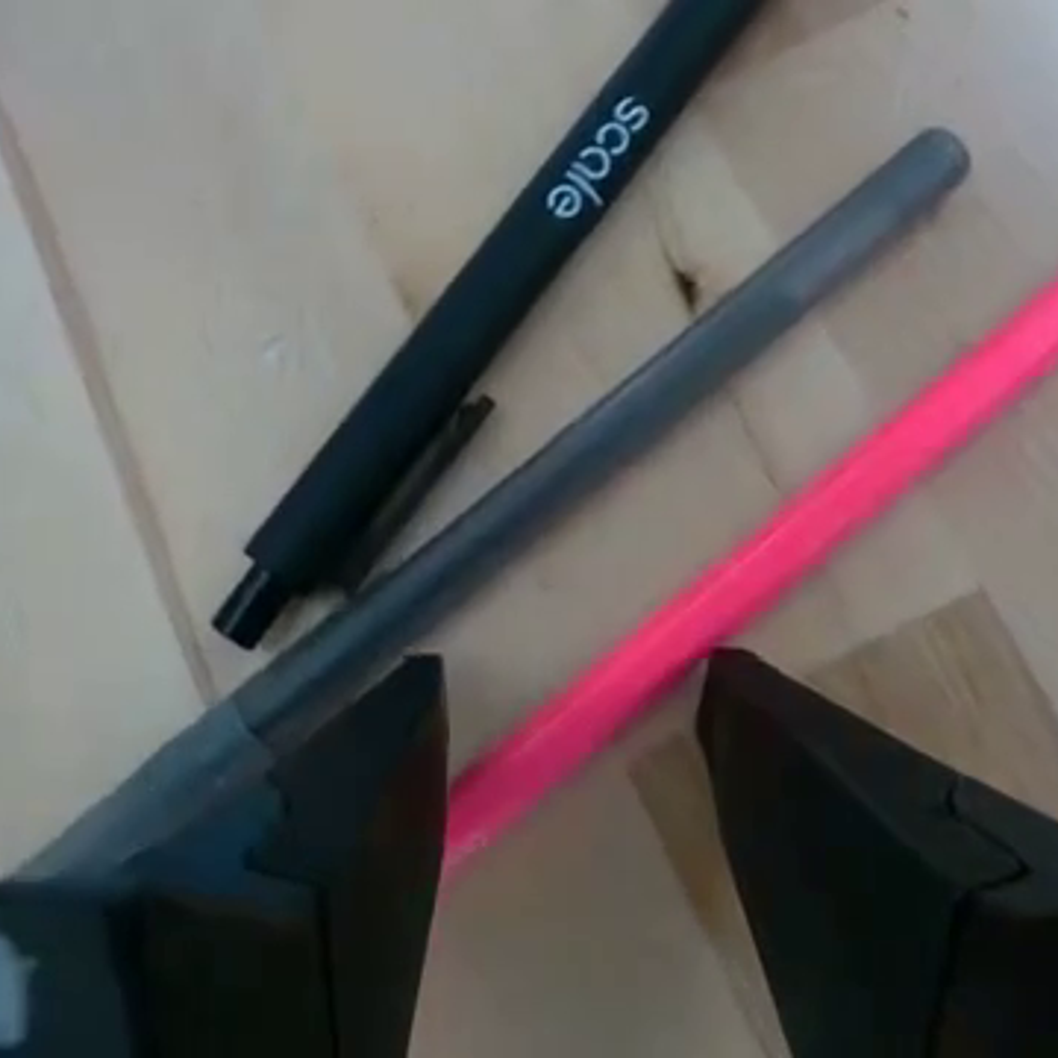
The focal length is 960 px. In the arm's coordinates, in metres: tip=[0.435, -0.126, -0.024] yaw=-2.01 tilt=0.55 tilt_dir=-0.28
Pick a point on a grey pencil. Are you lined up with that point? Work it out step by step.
Grey pencil: pixel (645, 427)
Where the gripper would land: (592, 705)
Gap right in the image ≈ 0.006 m
Gap up in the image ≈ 0.026 m
Image right, in the arm's axes = (cos(yaw), sin(yaw)) = (cos(-2.01), sin(-2.01)) = (-0.425, -0.905)
Image up, in the arm's axes = (-sin(yaw), cos(yaw)) = (0.905, -0.425)
Move = gap right × image right + gap up × image up = 0.006 × (-0.425, -0.905) + 0.026 × (0.905, -0.425) = (0.021, -0.016) m
Target = tip + move = (0.435, -0.126) + (0.021, -0.016) = (0.456, -0.142) m
Distance to move = √(0.021² + (-0.016)²) = 0.026 m
Lined up (within 0.02 m)? 0.026 ≥ 0.02, so no
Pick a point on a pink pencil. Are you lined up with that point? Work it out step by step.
Pink pencil: pixel (821, 530)
Where the gripper would land: (592, 705)
Gap right in the image ≈ 0.022 m
Gap up in the image ≈ 0.016 m
Image right, in the arm's axes = (cos(yaw), sin(yaw)) = (cos(-2.01), sin(-2.01)) = (-0.425, -0.905)
Image up, in the arm's axes = (-sin(yaw), cos(yaw)) = (0.905, -0.425)
Move = gap right × image right + gap up × image up = 0.022 × (-0.425, -0.905) + 0.016 × (0.905, -0.425) = (0.005, -0.027) m
Target = tip + move = (0.435, -0.126) + (0.005, -0.027) = (0.440, -0.153) m
Distance to move = √(0.005² + (-0.027)²) = 0.027 m
Lined up (within 0.02 m)? 0.027 ≥ 0.02, so no
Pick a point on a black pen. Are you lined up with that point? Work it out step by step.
Black pen: pixel (498, 295)
Where the gripper would land: (592, 705)
Gap right in the image ≈ -0.009 m
Gap up in the image ≈ 0.040 m
Image right, in the arm's axes = (cos(yaw), sin(yaw)) = (cos(-2.01), sin(-2.01)) = (-0.425, -0.905)
Image up, in the arm's axes = (-sin(yaw), cos(yaw)) = (0.905, -0.425)
Move = gap right × image right + gap up × image up = -0.009 × (-0.425, -0.905) + 0.040 × (0.905, -0.425) = (0.040, -0.009) m
Target = tip + move = (0.435, -0.126) + (0.040, -0.009) = (0.475, -0.135) m
Distance to move = √(0.040² + (-0.009)²) = 0.041 m
Lined up (within 0.02 m)? 0.041 ≥ 0.02, so no
